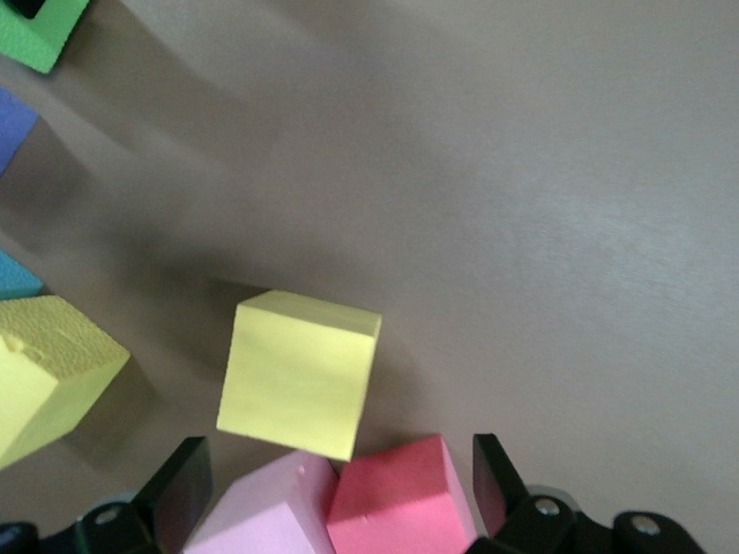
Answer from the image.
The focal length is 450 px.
**Question:** To help someone find the pink block seen at (271, 508), should I tell them to look left of the red block seen at (404, 496) in the image? Answer in JSON.
**Answer:** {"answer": "yes"}

**Question:** A person facing the same way as the camera: which side of the pink block seen at (271, 508) is the red block seen at (404, 496) on for them, left or right? Answer in JSON.
**Answer:** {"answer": "right"}

